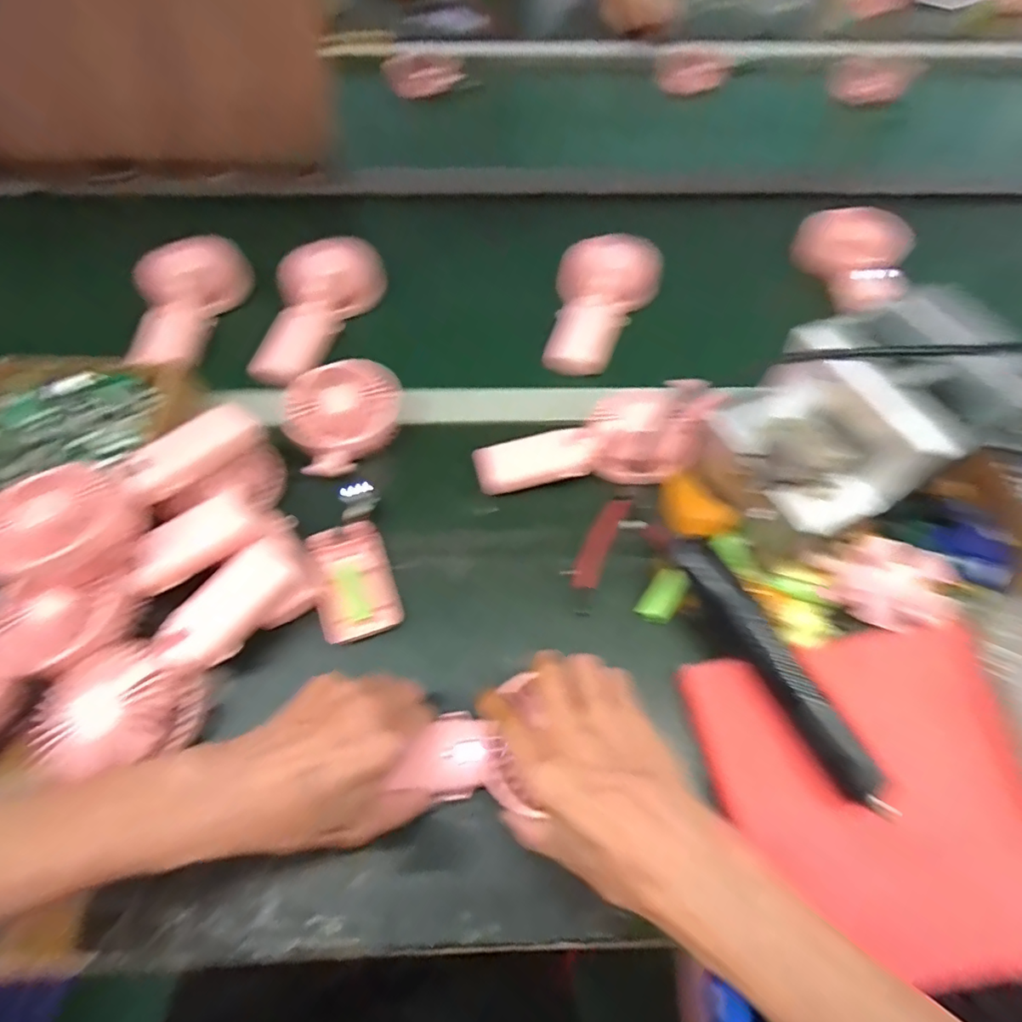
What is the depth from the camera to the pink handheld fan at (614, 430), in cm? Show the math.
Edges: (472, 456), (709, 417)
Real span across the view ≈ 21.6 cm
Span in the image = √((709 − 472)² + (456 − 417)²) = 240 px
Focal length ≈ 530 px
Distance = focal length × real span ÷ span in the image = 530 × 21.6 ÷ 240 = 47.7 cm
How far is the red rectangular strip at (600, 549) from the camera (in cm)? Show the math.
Edges: (618, 497), (579, 589)
Real span across the view ≈ 8.6 cm
Span in the image = √((618 − 579)² + (589 − 497)²) = 100 px
Distance = focal length × real span ÷ span in the image = 530 × 8.6 ÷ 100 = 45.6 cm
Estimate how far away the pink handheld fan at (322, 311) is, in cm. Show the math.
Edges: (371, 244), (248, 373)
Real span across the view ≈ 18.9 cm
Span in the image = √((371 − 248)² + (373 − 244)²) = 178 px
Distance = focal length × real span ÷ span in the image = 530 × 18.9 ÷ 178 = 56.3 cm
